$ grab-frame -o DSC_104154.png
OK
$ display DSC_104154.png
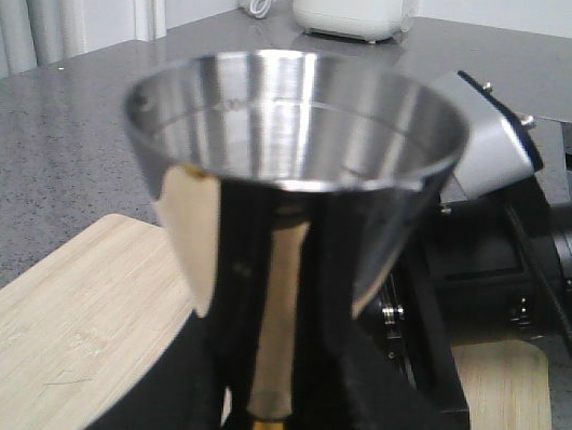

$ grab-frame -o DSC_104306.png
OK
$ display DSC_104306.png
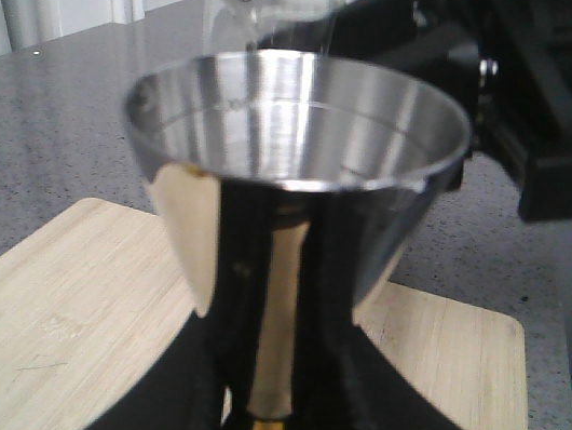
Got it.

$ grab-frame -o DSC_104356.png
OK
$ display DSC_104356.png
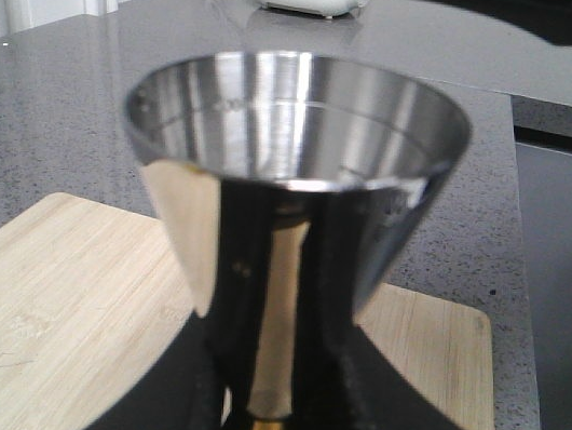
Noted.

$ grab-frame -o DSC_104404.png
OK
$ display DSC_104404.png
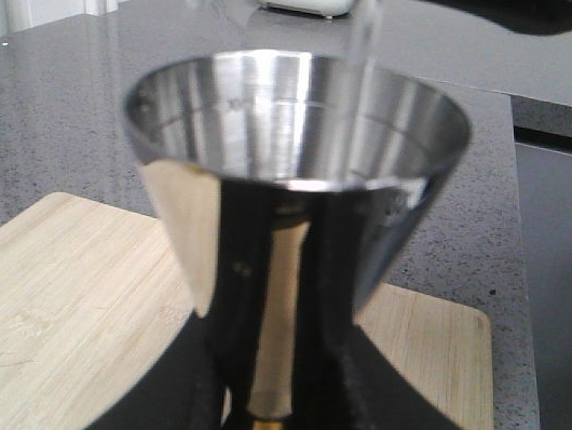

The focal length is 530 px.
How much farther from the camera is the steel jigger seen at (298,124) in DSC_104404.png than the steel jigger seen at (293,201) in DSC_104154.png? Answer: 5.5 centimetres
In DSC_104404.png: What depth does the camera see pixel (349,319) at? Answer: 7.4 centimetres
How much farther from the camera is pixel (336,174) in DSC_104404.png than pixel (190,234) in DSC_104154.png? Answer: 4.9 centimetres
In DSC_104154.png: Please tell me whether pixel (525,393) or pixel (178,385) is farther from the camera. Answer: Pixel (525,393)
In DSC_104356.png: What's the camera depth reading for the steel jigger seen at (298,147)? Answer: 11.6 centimetres
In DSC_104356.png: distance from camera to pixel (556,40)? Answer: 11.7 centimetres
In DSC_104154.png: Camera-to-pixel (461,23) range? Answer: 116.3 centimetres
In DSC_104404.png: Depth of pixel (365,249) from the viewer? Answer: 6.4 centimetres
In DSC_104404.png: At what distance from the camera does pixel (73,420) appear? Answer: 21.6 centimetres
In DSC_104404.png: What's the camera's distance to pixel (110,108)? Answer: 51.4 centimetres
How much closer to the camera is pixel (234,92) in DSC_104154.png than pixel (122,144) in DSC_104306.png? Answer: 36.3 centimetres
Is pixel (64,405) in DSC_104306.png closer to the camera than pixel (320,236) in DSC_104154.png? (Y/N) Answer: N
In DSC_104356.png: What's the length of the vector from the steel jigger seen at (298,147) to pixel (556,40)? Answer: 6.1 centimetres
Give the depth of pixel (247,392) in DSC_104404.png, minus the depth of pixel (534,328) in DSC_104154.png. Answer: -15.3 centimetres
